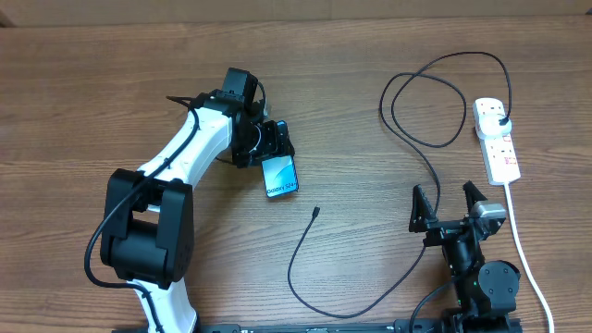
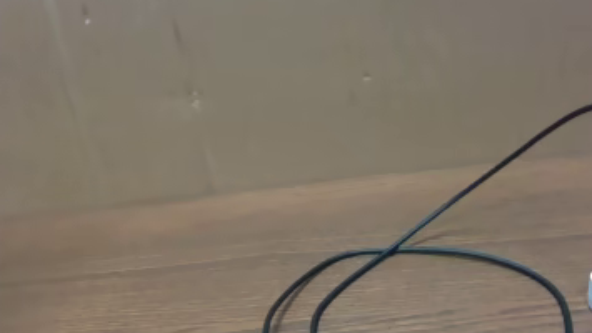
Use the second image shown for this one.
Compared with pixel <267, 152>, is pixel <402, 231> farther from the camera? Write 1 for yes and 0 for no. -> 0
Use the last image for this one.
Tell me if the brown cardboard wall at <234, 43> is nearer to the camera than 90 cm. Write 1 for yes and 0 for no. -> 1
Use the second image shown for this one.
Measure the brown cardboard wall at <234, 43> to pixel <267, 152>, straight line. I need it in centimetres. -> ~12.5 cm
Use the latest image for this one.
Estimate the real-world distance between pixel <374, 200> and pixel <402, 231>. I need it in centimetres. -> ~7.2 cm
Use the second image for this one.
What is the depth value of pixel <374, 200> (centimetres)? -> ~56.4 cm
